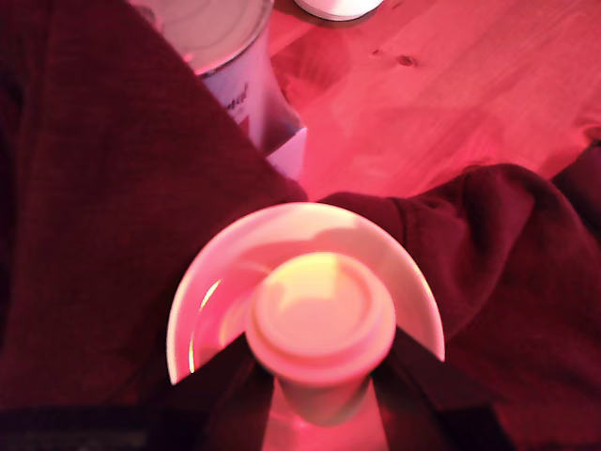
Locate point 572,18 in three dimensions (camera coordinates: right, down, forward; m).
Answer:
(0.228, -0.179, 0.358)

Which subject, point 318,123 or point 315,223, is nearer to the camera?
point 315,223

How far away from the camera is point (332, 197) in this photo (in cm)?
18.8

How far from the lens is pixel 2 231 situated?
0.107 meters

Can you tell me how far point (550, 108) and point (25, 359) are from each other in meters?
0.337

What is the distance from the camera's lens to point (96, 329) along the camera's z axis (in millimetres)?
128

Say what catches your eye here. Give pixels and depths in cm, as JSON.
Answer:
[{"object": "pale round coffee capsule", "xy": [319, 324], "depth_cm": 8.9}]

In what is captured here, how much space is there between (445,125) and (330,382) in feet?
0.792

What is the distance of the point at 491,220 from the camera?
21.8 centimetres

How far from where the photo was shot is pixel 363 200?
18.7 cm

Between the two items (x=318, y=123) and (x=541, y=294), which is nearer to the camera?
(x=541, y=294)

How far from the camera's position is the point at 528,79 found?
0.315 m

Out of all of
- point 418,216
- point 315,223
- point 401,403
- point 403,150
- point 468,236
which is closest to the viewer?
point 401,403

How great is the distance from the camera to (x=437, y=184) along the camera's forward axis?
26.0 cm

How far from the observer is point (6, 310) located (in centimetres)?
11.7

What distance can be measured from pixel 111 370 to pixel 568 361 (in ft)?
0.665

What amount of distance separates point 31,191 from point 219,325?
63mm

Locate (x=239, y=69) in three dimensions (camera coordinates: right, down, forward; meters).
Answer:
(-0.021, -0.052, 0.138)
